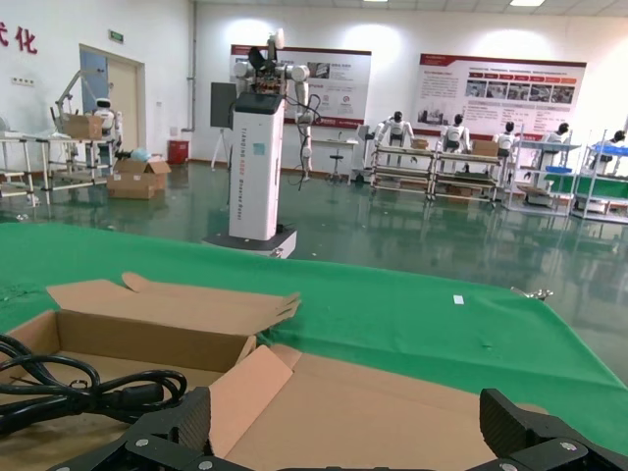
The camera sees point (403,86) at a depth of 6.20 meters.
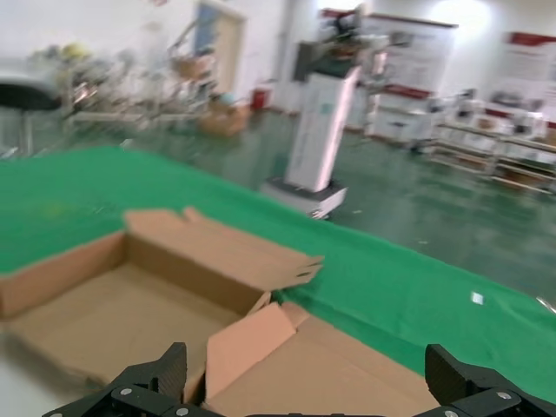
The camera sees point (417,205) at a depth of 3.58 meters.
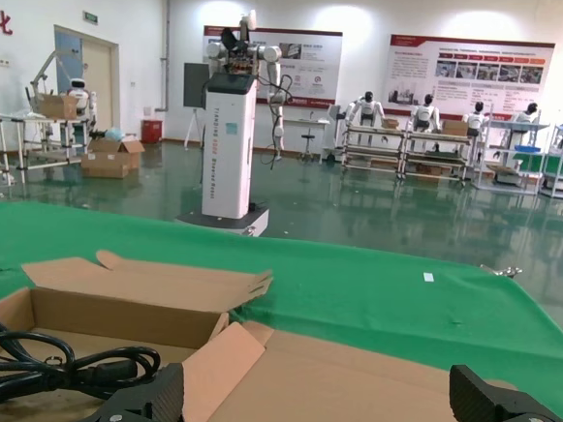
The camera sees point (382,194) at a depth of 4.80 meters.
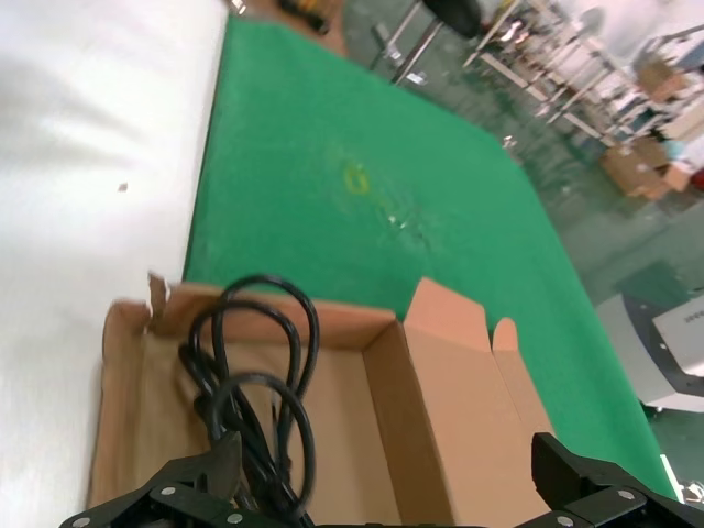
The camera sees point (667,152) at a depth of 4.09 meters.
